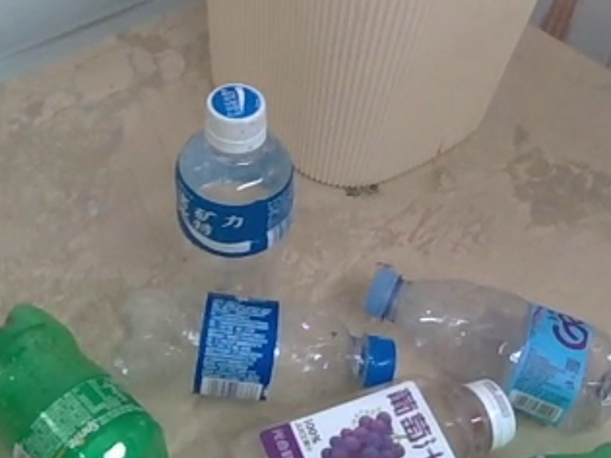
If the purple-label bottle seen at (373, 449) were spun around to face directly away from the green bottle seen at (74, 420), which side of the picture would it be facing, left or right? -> right
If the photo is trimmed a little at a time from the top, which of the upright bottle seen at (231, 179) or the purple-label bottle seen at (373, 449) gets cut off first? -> the upright bottle
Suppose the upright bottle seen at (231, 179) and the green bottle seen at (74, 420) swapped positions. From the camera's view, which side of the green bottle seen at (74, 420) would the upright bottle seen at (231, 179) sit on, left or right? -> left
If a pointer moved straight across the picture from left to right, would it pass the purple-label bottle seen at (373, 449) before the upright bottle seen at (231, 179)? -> no
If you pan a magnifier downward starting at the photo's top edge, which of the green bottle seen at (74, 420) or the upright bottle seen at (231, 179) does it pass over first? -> the upright bottle
